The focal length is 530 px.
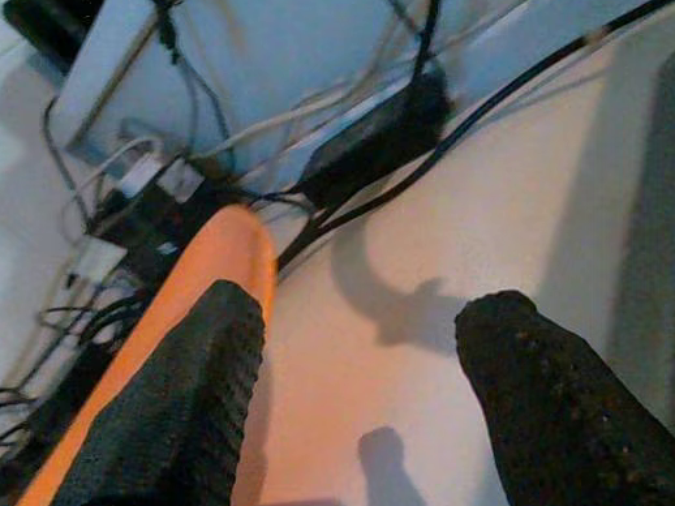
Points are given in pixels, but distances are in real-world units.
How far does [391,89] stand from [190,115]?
23.0cm

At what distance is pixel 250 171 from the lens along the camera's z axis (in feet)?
1.78

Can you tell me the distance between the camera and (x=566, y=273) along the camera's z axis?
0.677ft

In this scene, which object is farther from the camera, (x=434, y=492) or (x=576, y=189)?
(x=576, y=189)

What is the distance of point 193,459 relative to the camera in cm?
6.2

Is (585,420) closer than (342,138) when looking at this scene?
Yes

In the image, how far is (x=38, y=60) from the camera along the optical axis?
0.69m

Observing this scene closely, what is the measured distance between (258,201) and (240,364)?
1.568 feet

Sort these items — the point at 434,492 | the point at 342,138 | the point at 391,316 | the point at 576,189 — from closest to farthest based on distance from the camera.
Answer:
the point at 434,492
the point at 576,189
the point at 391,316
the point at 342,138

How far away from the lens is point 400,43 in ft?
1.19

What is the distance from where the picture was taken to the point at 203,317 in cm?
8.5

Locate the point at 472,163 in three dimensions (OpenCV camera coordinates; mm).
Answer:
(80, -53, 317)

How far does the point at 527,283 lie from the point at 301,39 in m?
0.27

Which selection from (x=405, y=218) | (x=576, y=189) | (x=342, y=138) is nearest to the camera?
(x=576, y=189)

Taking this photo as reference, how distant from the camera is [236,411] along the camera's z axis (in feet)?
0.26

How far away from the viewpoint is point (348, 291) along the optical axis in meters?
0.32

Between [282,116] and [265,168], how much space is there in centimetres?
8.1

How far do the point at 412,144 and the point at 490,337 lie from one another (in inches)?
11.62

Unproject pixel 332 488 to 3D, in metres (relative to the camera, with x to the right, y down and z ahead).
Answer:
(-0.002, 0.098, 0.214)

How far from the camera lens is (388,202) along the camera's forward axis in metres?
0.36

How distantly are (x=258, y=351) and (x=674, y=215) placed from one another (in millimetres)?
162

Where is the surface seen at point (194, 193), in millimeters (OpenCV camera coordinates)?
(-149, -61, 542)

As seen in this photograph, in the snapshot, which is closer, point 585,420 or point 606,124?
point 585,420
